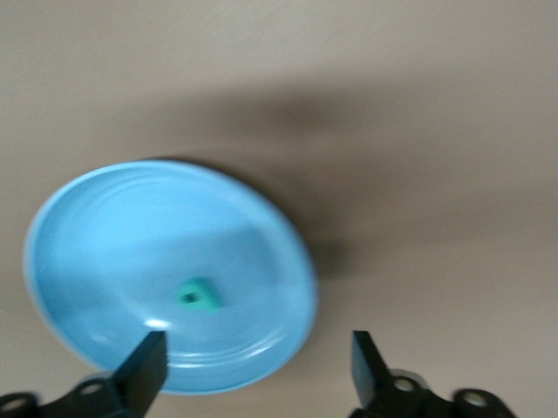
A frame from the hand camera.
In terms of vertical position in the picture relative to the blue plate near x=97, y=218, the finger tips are further down.
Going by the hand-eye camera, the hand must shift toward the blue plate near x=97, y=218 up.
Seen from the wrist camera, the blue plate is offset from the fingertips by 4.6 in left.
